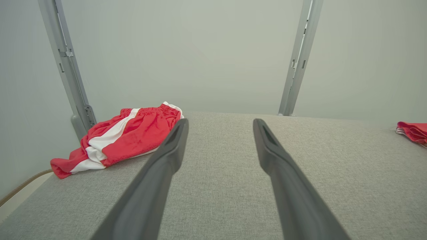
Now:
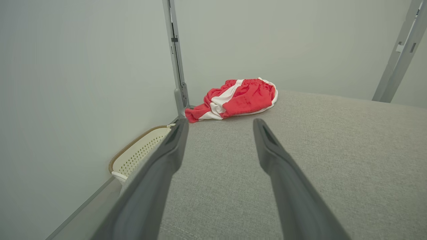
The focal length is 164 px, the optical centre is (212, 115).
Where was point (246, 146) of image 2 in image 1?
hidden
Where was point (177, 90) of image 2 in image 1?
[75, 116]
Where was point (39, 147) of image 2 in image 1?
out of view
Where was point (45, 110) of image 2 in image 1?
out of view
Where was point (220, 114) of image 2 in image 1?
[101, 162]
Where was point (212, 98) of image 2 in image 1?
[91, 140]
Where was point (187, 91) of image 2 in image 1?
[93, 115]
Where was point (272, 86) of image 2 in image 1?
[178, 112]
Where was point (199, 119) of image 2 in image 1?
[72, 172]
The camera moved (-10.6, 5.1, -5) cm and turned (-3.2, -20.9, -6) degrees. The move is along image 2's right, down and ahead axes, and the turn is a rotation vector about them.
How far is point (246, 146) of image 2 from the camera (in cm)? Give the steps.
Match in image 1: hidden, so can't triangulate
Depth ≈ 30.8 cm
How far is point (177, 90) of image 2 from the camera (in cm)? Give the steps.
Match in image 1: (75, 116)
Lens distortion: too large to triangulate
Depth ≈ 90.9 cm
